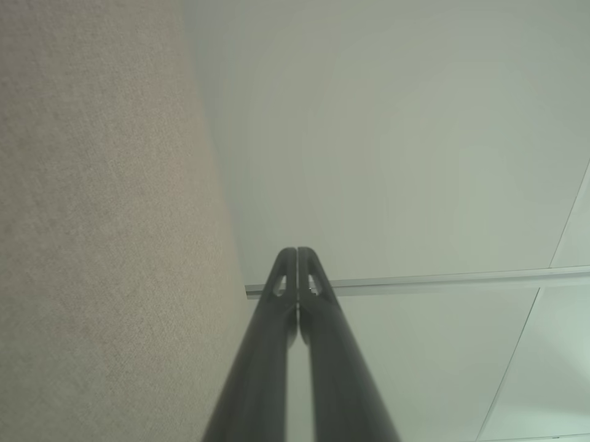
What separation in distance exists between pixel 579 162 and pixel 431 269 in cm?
33.5

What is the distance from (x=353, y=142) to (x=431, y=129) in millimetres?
131

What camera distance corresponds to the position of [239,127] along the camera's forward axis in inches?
21.63

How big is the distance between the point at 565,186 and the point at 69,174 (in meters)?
0.739

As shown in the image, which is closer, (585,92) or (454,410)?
(585,92)

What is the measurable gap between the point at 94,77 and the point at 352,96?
398 mm

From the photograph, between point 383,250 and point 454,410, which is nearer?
point 383,250

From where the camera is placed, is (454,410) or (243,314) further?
(454,410)

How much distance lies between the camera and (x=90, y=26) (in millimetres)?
183

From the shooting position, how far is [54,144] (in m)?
0.158

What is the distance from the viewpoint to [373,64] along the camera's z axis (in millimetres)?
470

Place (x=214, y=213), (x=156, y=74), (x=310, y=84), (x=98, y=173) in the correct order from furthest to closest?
(x=310, y=84), (x=214, y=213), (x=156, y=74), (x=98, y=173)

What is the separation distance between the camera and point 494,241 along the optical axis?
0.609 metres

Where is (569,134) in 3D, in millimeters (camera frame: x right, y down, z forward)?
(476, -151, 497)

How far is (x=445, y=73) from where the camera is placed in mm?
460

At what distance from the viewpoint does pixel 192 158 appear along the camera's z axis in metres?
0.332

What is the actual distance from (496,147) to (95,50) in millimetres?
574

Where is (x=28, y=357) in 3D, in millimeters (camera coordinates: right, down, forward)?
(-131, 68, 146)

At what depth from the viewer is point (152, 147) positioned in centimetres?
24.9

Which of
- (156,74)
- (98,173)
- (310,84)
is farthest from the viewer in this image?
(310,84)

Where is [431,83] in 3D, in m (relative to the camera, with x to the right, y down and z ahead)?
(0.216, -0.219, 0.468)

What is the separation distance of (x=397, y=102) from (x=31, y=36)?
468 millimetres

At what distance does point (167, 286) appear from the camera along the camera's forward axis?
265 millimetres
